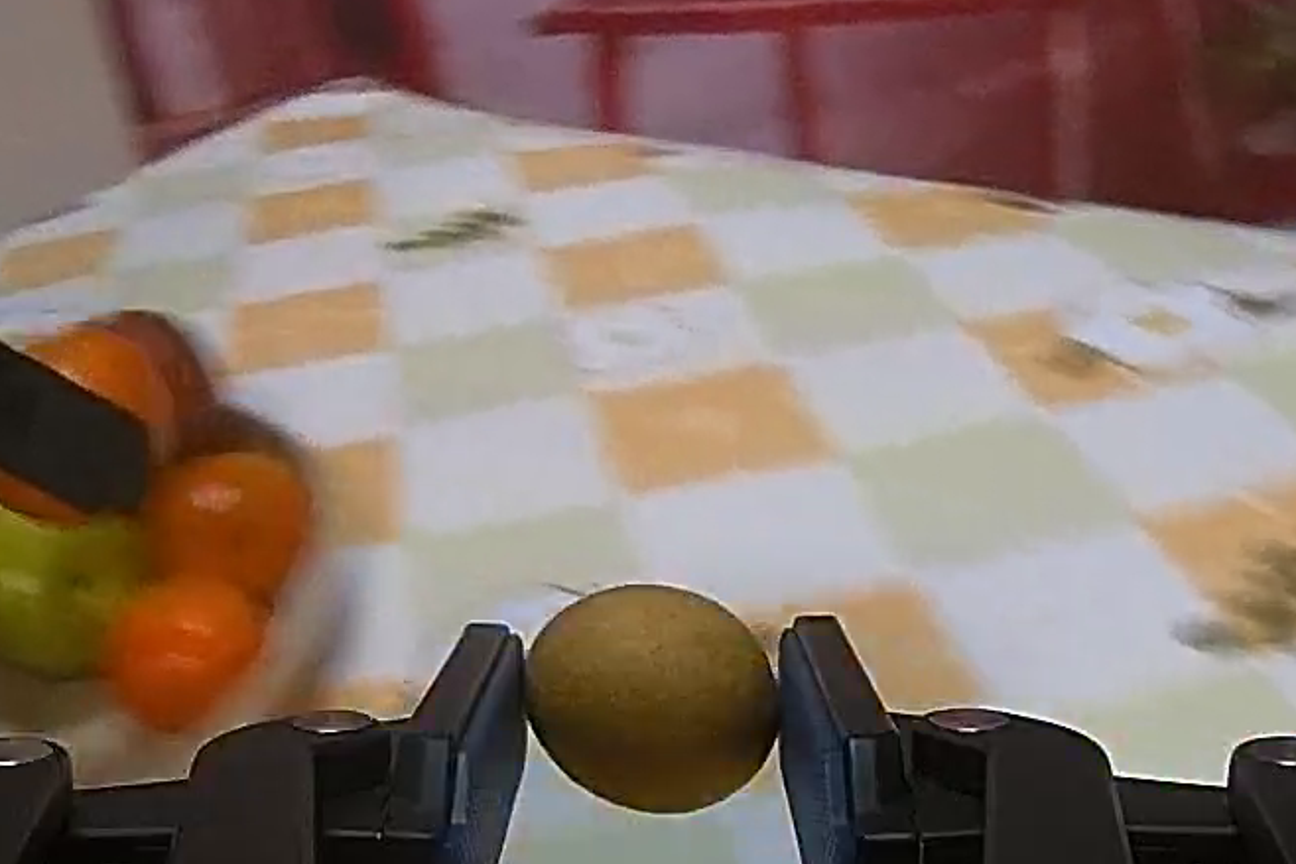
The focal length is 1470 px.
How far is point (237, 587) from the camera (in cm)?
31.2
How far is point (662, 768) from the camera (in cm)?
13.6
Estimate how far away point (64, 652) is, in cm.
29.5
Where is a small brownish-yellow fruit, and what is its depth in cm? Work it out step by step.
Location: (647, 689)
Endpoints: (650, 585), (650, 811)
Size in pixels = 811 − 585 = 226 px
True size ≈ 2.2 cm
Distance from the camera = focal length × true size ÷ size in pixels = 1470 × 2.2 ÷ 226 = 14.3 cm
